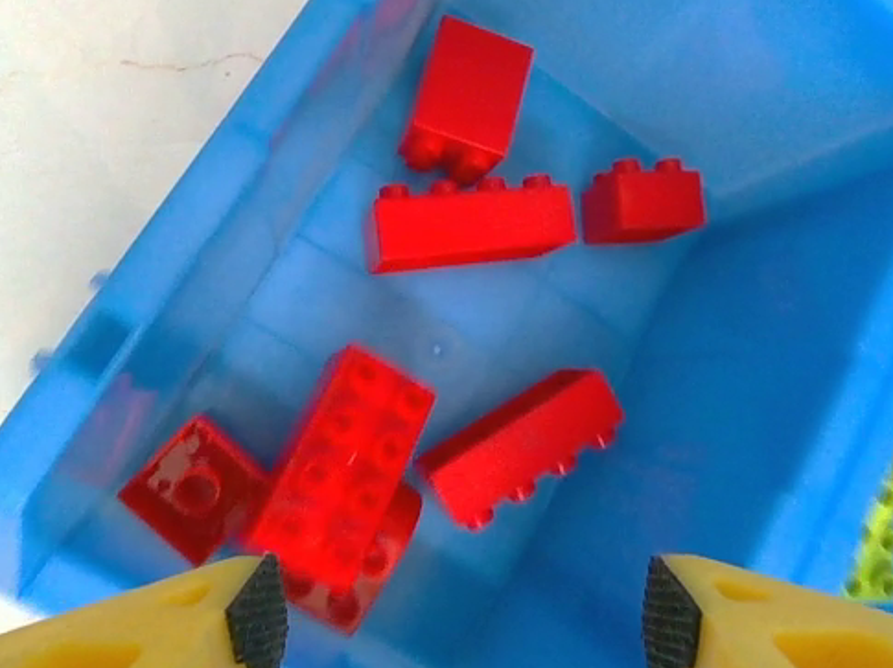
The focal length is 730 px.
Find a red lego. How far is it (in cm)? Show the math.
Position in the image: (463, 116)
Edges: (418, 88), (516, 119)
Size in the image = sqrt((516 - 418)^2 + (119 - 88)^2) = 103 px
True size: about 3.2 cm
Depth = focal length * true size / size in the image = 730 * 3.2 / 103 = 22.7 cm
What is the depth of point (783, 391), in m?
0.18
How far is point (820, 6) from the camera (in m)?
0.18
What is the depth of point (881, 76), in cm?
18.7
